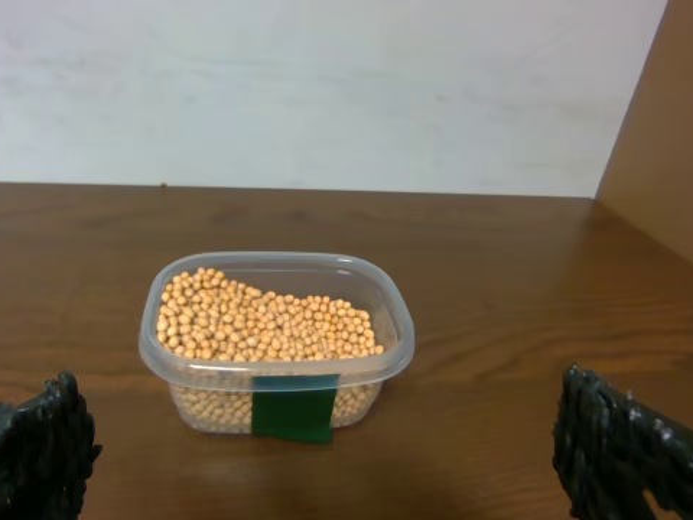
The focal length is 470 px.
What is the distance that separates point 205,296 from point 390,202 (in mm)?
374

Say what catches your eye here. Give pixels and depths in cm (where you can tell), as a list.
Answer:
- green tape strip (292, 409): 26.3 cm
- clear plastic tub (276, 347)

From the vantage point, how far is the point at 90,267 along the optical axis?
0.408 meters

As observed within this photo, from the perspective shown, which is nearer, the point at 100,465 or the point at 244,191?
the point at 100,465

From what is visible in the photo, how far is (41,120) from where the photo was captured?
50.2cm

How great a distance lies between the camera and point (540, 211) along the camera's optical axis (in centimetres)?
66.1

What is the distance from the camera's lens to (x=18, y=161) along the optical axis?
0.517 m

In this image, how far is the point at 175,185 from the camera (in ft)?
1.898

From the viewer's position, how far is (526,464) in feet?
0.973

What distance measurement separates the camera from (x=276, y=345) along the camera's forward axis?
279 mm

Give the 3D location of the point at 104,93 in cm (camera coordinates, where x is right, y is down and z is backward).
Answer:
(-27.2, -18.7, -50.4)

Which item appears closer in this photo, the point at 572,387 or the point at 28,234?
the point at 572,387

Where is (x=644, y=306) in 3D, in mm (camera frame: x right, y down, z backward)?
(294, 46, -482)

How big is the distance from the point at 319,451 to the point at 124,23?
1.533 feet

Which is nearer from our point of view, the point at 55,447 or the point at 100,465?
the point at 55,447

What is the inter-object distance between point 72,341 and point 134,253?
0.129m

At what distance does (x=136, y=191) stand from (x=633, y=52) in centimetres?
66.3

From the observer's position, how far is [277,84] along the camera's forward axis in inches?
21.46
